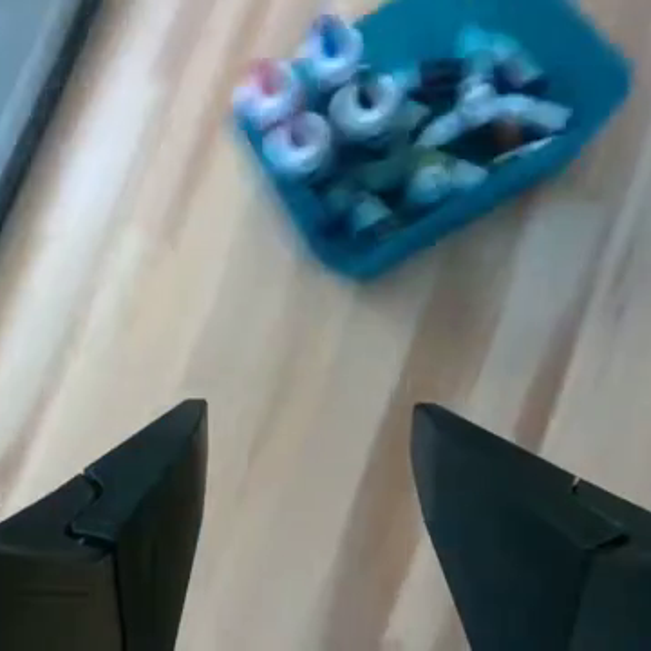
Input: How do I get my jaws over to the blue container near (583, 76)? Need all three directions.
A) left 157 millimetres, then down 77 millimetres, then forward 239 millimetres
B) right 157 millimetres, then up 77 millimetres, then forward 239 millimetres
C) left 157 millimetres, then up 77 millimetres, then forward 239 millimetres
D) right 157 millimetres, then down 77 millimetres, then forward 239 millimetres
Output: B)
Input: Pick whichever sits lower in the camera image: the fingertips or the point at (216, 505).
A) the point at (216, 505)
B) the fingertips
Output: A)
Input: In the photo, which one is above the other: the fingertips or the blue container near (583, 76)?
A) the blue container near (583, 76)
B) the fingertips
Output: A)
